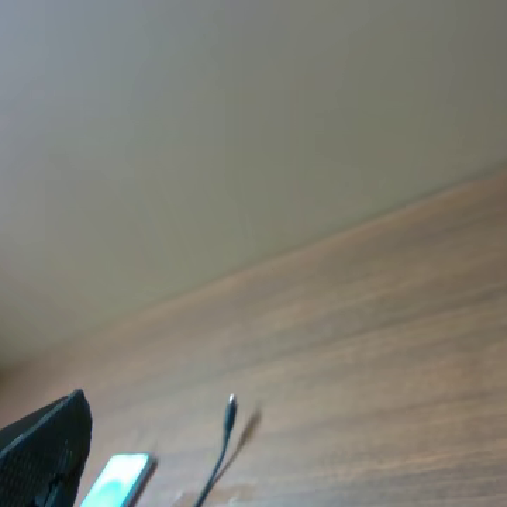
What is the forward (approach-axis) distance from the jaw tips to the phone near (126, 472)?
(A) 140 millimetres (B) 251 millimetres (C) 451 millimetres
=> (B)
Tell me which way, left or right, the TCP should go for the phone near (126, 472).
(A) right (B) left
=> (B)
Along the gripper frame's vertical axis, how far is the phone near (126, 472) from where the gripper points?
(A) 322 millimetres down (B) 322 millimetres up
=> (A)
